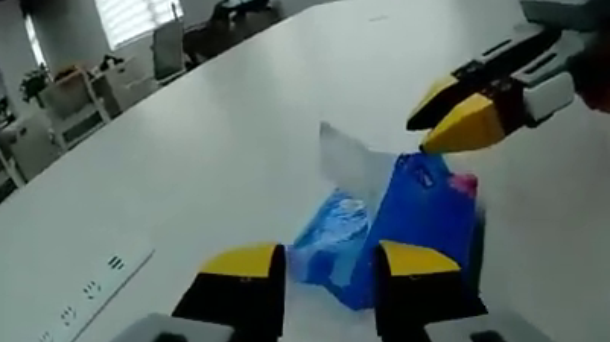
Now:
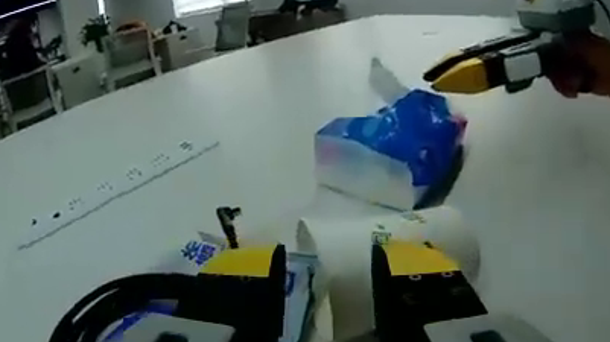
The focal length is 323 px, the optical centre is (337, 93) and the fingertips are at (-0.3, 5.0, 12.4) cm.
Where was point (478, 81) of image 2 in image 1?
[490, 130]
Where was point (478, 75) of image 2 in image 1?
[489, 121]
